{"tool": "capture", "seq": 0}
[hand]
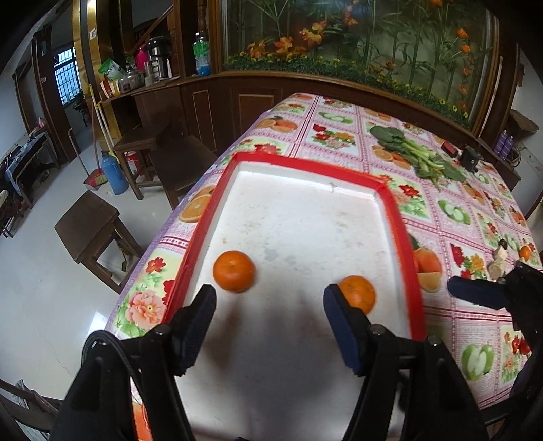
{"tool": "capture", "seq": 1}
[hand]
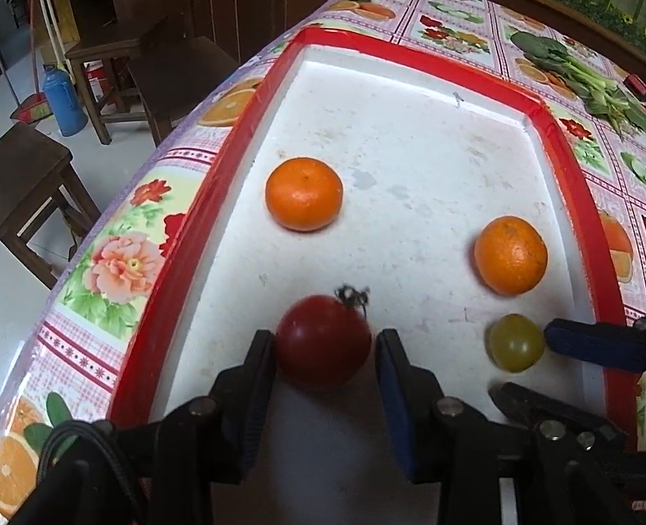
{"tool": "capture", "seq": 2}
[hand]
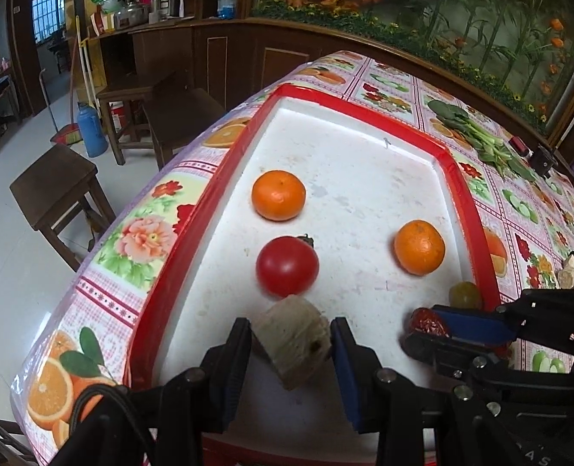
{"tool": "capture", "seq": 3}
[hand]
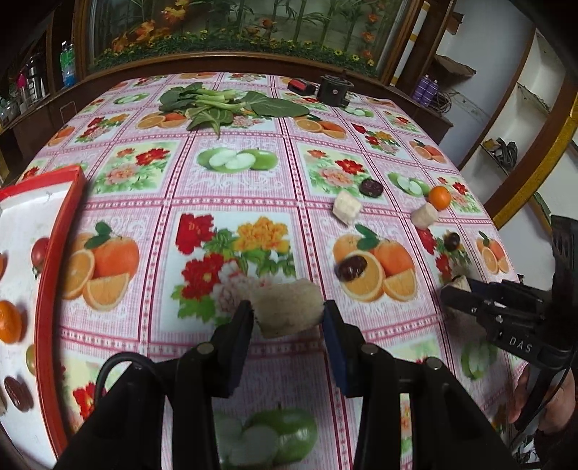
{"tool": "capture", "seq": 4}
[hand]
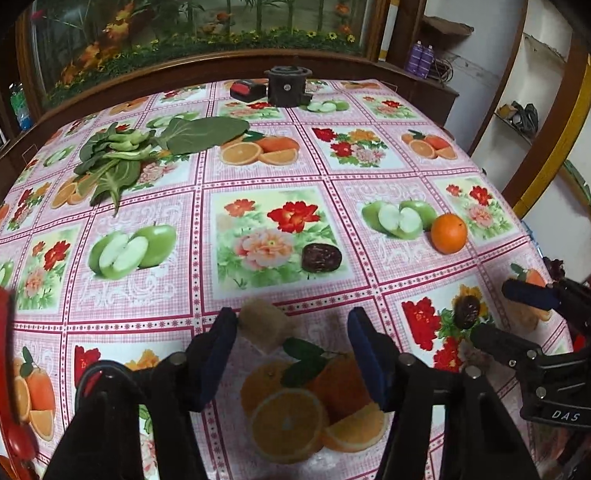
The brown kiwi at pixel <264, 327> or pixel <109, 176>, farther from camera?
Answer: pixel <109, 176>
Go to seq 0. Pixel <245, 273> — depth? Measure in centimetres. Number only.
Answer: 15.6
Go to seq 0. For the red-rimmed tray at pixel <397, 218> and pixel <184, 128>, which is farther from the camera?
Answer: pixel <184, 128>
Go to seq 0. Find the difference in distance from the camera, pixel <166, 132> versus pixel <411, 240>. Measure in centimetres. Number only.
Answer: 86.3
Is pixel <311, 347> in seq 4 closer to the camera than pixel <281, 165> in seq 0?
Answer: yes
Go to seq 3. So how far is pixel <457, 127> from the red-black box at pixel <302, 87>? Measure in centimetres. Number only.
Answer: 147.8
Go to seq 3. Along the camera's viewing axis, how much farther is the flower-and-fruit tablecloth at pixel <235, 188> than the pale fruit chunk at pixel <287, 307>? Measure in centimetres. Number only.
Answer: 8.8
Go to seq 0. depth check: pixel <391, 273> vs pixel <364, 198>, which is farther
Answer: pixel <364, 198>
